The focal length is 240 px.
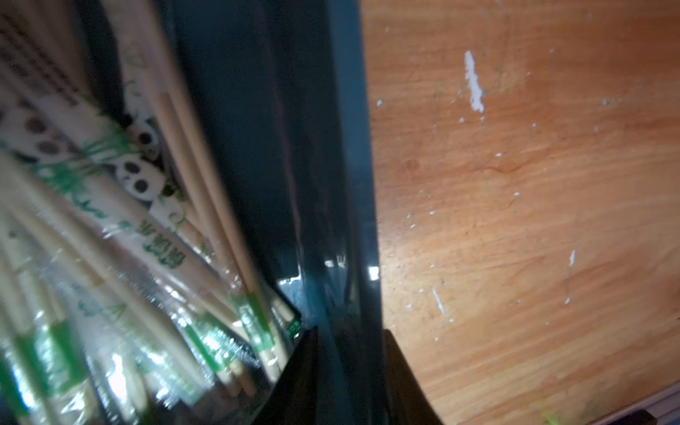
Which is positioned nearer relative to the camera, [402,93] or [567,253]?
[402,93]

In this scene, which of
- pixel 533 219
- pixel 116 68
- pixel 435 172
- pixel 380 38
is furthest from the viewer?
pixel 533 219

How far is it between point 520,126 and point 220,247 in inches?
6.18

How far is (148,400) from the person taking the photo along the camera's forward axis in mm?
109

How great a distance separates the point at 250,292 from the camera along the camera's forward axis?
102 millimetres

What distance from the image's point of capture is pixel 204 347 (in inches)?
4.12

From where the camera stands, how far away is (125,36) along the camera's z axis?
7.4 centimetres

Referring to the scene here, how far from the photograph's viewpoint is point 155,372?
0.105 m

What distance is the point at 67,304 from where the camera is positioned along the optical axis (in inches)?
3.46

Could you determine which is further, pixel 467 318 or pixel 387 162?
pixel 467 318

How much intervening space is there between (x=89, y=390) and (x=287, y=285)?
0.088m

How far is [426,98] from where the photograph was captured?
111 mm

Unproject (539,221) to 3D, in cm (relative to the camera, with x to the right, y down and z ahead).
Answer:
(12.2, 0.9, 14.8)

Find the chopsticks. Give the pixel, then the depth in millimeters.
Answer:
[110, 257], 87 millimeters

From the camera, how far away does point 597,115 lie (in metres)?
0.136

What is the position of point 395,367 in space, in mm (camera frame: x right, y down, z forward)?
(16, 46, 72)

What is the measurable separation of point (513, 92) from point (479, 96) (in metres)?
0.020

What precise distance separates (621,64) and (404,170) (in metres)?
0.137
